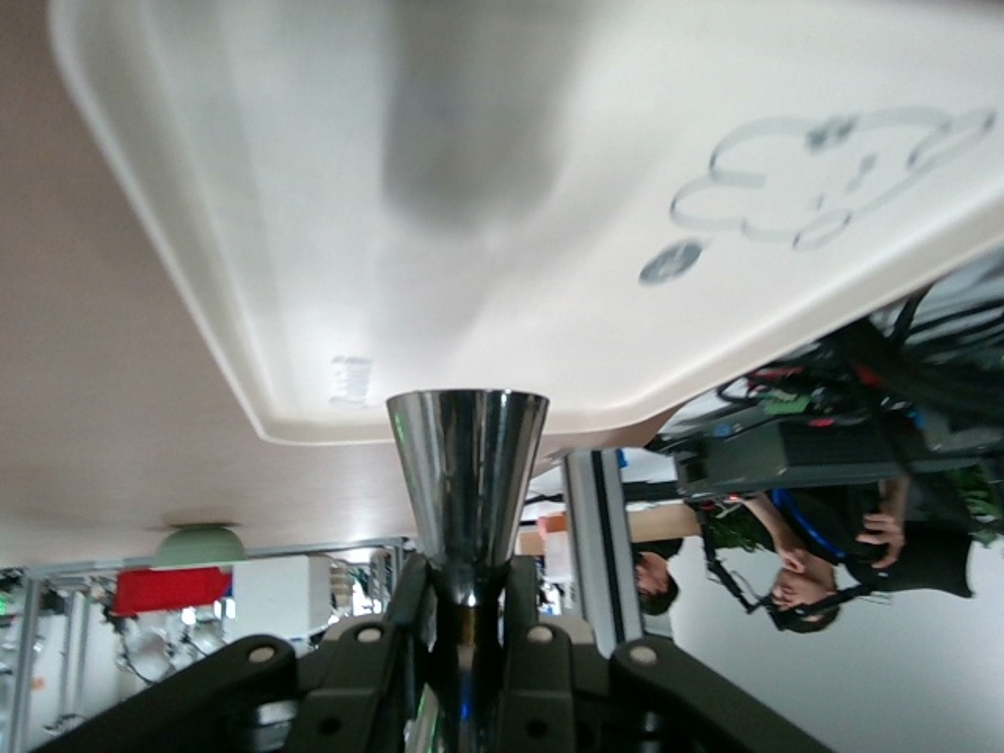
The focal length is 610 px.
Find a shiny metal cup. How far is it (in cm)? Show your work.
Pixel: (468, 443)
Edges: (468, 391), (468, 606)
Apparent size = 606 - 391 = 215 px
True size: about 4.7 cm
Distance = focal length * true size / apparent size = 610 * 4.7 / 215 = 13.3 cm
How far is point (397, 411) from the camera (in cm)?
14.2
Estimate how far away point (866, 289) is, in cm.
21.3
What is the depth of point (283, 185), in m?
0.136
